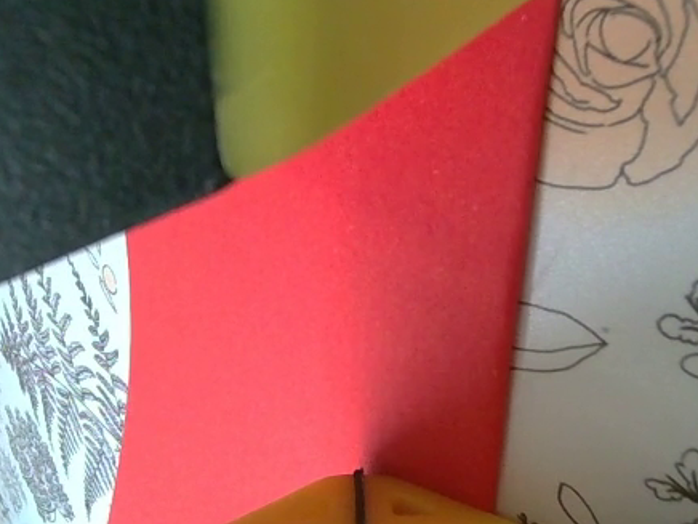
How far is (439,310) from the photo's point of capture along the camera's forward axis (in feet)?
0.24

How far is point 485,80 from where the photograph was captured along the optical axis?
0.06 metres

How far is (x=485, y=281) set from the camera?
6.9cm

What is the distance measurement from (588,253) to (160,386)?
0.332ft

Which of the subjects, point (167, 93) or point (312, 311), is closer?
point (167, 93)

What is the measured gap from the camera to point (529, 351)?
0.07 metres

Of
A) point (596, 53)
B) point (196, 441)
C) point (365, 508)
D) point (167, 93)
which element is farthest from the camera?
point (196, 441)

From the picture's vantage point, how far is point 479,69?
0.06 meters

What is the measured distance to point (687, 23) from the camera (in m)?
0.05

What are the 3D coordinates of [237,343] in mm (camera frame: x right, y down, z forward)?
(-19, 14, 107)

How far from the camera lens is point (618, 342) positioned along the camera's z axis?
2.37 inches

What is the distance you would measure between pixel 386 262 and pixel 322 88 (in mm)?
48

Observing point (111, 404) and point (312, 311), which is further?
point (111, 404)

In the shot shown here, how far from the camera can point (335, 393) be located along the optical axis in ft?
0.30

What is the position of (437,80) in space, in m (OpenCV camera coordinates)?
(0.010, -0.019, 0.067)

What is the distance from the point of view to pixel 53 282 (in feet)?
0.60

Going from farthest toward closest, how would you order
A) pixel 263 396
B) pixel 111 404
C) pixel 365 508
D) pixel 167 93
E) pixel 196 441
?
pixel 111 404, pixel 196 441, pixel 263 396, pixel 365 508, pixel 167 93

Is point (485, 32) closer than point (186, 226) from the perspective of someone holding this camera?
Yes

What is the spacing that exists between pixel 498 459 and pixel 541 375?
13 millimetres

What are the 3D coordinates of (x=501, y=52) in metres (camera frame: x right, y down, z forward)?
(0.015, -0.021, 0.062)

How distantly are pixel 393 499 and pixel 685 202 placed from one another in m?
0.05

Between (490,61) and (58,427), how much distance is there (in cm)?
20.6

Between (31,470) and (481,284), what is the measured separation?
0.847ft
